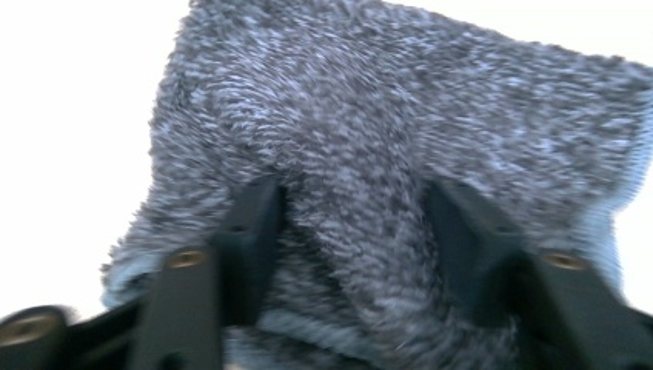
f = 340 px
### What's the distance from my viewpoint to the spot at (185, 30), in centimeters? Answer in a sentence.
Along the camera's viewing axis, the spot at (185, 30) is 13.0cm out.

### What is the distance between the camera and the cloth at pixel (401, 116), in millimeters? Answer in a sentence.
Measured from the camera, the cloth at pixel (401, 116) is 116mm away.

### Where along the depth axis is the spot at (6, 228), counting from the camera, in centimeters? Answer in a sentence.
The range from the camera to the spot at (6, 228) is 11.8cm.

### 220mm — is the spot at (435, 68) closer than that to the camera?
Yes.

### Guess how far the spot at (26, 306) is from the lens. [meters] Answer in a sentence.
The spot at (26, 306) has a depth from the camera of 0.109m.

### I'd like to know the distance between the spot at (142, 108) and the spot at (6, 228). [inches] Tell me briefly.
Straight-line distance, the spot at (142, 108) to the spot at (6, 228): 2.5in.

